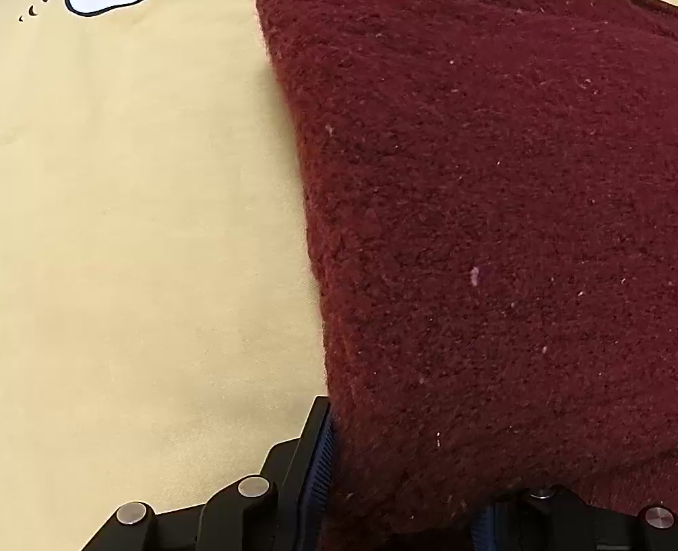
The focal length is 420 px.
Input: For the log: distance between the maroon sweater near (559, 224) and the yellow printed cloth near (87, 249)? Roughly is fine. Answer in a sentence.
Output: As the crow flies, the maroon sweater near (559, 224) to the yellow printed cloth near (87, 249) is 0.17 m.
Input: depth from camera for the maroon sweater near (559, 224)
Roughly is fine. Answer in a sentence.
Output: The camera is separated from the maroon sweater near (559, 224) by 0.10 m.
Input: distance camera the yellow printed cloth near (87, 249)
Roughly is fine. Answer in a sentence.
Output: The z-distance from the camera to the yellow printed cloth near (87, 249) is 0.15 m.
Input: Give the 3D distance separating the surface at (340, 254) and the surface at (386, 408). Roughly is fine. Answer in a sentence.
Output: The real-world distance between the surface at (340, 254) and the surface at (386, 408) is approximately 0.04 m.
Input: Depth estimate for the surface at (521, 345), please. Roughly is fine. Answer in a sentence.
Output: From the look of it, the surface at (521, 345) is 0.09 m from the camera.
Input: Quick check: how far is the surface at (368, 412) from the surface at (611, 31)? Roughly is fine. Answer in a sentence.
Output: The vector from the surface at (368, 412) to the surface at (611, 31) has a length of 0.17 m.
